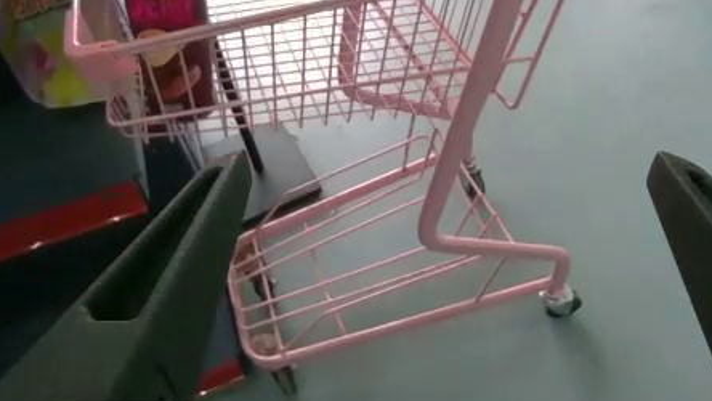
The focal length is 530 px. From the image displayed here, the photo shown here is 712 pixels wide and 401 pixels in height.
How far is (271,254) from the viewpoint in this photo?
1.190 m

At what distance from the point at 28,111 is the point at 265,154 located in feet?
2.137

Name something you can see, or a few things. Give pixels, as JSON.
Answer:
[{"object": "cart", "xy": [376, 106]}]

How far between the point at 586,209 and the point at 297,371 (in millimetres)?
759

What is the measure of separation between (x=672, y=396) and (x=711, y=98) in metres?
0.941

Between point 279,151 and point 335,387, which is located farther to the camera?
point 279,151

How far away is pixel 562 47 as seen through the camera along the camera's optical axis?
5.258ft

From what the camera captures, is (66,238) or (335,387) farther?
(335,387)

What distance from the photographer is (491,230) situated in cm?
119.7

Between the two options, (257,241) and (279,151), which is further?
(279,151)

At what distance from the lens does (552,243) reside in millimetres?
1176

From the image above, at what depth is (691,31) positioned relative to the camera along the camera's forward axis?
163.1 centimetres

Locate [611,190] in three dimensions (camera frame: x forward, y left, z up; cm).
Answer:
(125.9, -64.0, 2.6)

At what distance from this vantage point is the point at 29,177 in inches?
26.47

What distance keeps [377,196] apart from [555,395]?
57.3 centimetres

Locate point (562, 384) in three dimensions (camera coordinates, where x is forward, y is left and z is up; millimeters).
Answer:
(983, -396, -353)

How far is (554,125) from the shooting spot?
4.589 ft

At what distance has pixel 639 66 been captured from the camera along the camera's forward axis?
5.038 ft
